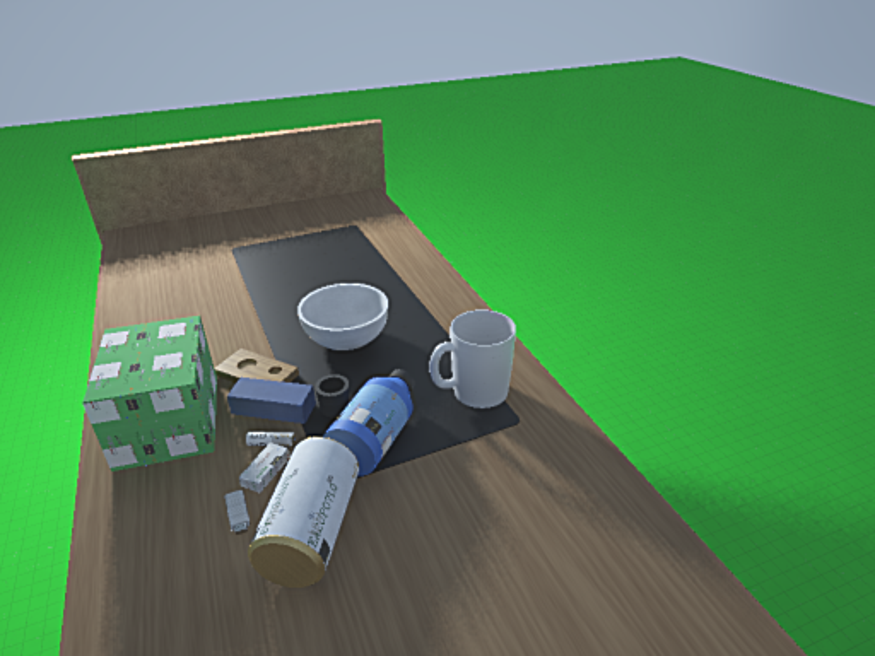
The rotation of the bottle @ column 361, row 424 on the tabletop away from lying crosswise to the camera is 67°.
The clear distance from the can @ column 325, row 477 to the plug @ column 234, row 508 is 0.032 meters.
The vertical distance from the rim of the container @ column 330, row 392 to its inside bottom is 0.029 meters.
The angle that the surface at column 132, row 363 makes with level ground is 0°.
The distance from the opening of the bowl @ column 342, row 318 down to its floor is 0.049 meters.
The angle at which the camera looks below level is 34°.
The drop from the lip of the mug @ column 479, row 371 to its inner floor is 0.082 meters.
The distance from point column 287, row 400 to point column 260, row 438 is 0.051 meters.
